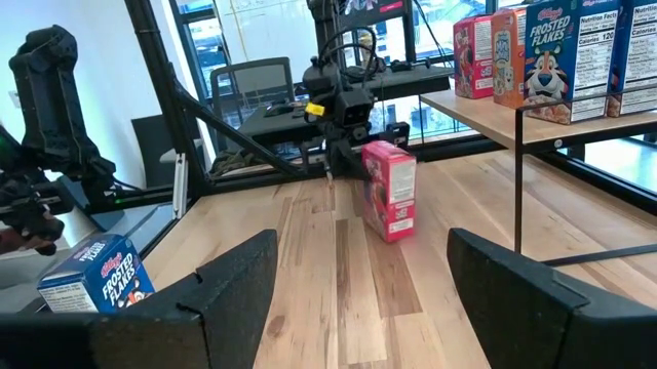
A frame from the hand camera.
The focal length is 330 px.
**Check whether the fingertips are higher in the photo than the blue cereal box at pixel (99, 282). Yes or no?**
Yes.

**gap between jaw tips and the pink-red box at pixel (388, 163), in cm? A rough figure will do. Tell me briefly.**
It measures 32 cm.

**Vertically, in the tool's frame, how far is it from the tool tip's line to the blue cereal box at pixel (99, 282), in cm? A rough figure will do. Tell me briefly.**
Move 12 cm down.

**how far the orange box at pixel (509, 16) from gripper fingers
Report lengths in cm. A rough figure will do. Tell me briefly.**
The orange box at pixel (509, 16) is 44 cm away.

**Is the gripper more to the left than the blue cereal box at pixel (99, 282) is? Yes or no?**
No.

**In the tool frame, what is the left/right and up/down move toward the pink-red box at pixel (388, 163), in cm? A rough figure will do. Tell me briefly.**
It's 6 cm right and 7 cm down.

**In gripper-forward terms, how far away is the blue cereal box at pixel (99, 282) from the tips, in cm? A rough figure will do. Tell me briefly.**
That'd be 14 cm.

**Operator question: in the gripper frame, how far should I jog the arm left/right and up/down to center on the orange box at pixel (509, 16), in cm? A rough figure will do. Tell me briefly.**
It's 21 cm right and 11 cm up.

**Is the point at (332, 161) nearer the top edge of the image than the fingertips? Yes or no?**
Yes.

